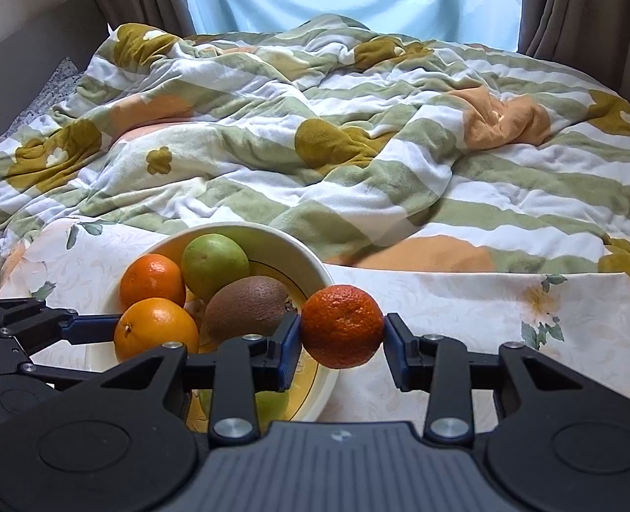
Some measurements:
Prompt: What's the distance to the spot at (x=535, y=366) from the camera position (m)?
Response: The camera is 0.077 meters from the spot at (x=535, y=366).

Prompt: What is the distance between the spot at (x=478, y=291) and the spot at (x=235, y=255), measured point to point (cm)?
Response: About 18.4 centimeters.

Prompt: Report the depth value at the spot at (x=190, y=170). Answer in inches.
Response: It's 26.6 inches away.

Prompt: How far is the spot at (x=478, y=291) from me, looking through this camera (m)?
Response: I'd estimate 0.263 meters.

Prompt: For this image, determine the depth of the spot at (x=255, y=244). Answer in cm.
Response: Maybe 28.3 centimeters.

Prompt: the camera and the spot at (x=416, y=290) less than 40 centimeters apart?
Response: Yes

